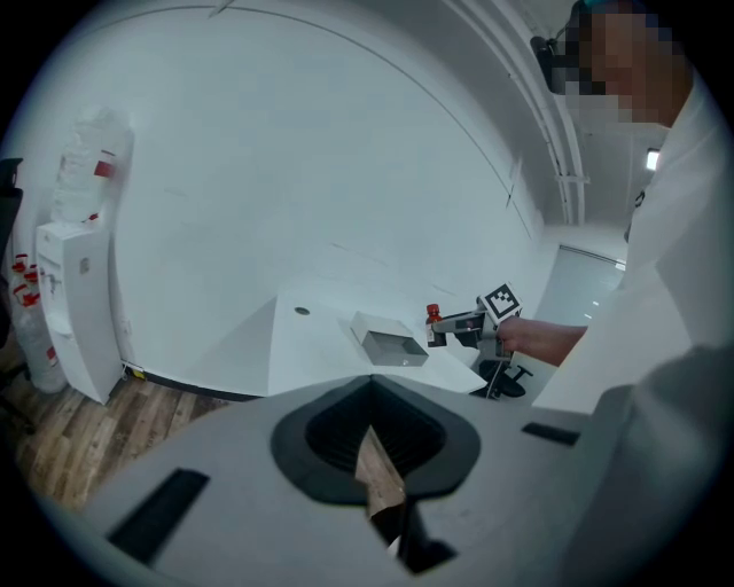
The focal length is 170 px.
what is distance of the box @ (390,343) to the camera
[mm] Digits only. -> 696
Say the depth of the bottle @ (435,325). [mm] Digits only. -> 370
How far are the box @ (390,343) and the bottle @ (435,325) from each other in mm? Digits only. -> 359
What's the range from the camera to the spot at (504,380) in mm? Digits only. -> 1590
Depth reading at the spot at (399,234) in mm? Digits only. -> 853
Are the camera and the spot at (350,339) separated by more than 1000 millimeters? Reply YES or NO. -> NO
